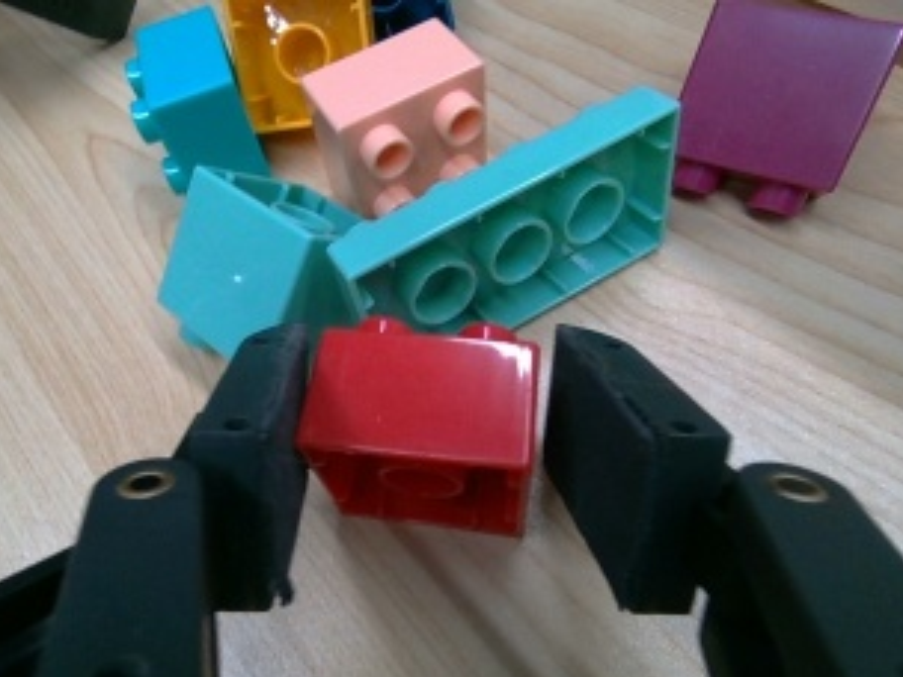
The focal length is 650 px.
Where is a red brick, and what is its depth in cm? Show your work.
Position in the image: (423, 426)
Opposite edges: (304, 405), (537, 436)
Size in pixels = sqrt((537 - 304)^2 + (436 - 405)^2) = 235 px
True size: about 3.0 cm
Depth = focal length * true size / size in pixels = 650 * 3.0 / 235 = 8.3 cm
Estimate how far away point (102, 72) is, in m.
0.197
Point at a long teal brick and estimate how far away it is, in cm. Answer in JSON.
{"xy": [521, 224], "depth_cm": 11.0}
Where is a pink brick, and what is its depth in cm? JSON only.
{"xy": [402, 111], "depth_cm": 12.2}
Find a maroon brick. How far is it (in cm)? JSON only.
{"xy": [797, 90], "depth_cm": 11.6}
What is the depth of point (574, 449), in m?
0.090
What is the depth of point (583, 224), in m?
0.121
